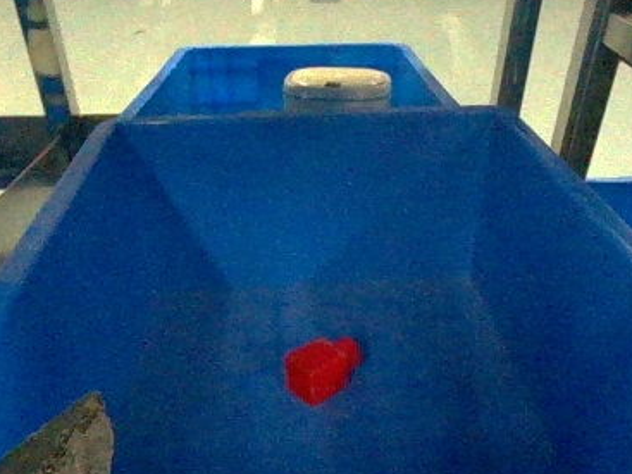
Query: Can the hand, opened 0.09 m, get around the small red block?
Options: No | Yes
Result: Yes
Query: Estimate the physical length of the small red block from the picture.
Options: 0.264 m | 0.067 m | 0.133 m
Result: 0.067 m
